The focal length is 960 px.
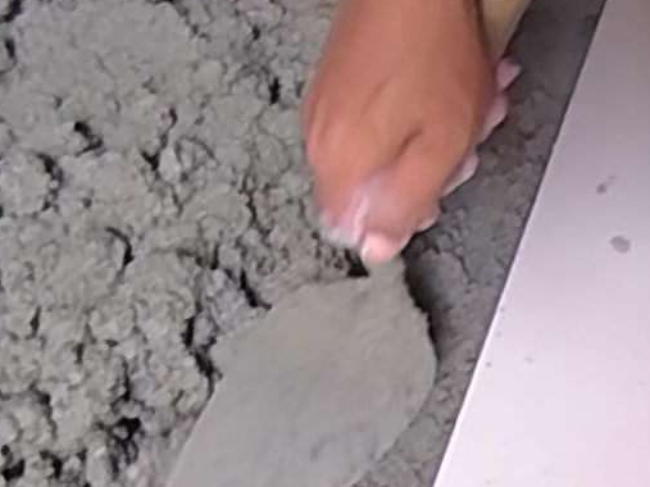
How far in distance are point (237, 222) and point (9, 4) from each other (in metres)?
0.190

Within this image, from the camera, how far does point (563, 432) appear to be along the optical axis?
0.433 meters

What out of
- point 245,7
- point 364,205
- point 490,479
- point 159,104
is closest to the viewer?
point 364,205

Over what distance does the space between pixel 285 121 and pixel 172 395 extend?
158mm

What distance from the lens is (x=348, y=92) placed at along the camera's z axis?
1.191 feet

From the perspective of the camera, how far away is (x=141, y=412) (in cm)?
45.7

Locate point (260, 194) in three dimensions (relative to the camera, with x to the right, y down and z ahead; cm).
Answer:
(-3.3, -2.6, 50.3)

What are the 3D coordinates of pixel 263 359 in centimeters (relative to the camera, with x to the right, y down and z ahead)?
(-2.8, 5.2, 44.2)

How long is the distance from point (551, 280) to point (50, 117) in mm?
281

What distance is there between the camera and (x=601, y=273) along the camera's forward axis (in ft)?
1.558

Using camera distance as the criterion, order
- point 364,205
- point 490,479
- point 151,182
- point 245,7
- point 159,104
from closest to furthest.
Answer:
1. point 364,205
2. point 490,479
3. point 151,182
4. point 159,104
5. point 245,7

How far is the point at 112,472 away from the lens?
0.426 m

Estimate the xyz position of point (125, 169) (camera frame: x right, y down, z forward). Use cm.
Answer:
(-9.9, -3.7, 48.6)

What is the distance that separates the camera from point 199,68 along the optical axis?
1.721 ft

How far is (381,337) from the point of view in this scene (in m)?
0.420

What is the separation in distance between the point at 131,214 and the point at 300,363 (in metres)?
0.121

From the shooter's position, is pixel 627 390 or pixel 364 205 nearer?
pixel 364 205

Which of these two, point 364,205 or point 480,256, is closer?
point 364,205

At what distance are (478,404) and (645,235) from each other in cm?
13.2

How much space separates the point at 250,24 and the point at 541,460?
305mm

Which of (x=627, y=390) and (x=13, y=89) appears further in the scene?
(x=13, y=89)

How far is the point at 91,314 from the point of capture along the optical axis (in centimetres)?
46.0

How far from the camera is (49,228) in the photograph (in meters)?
0.485
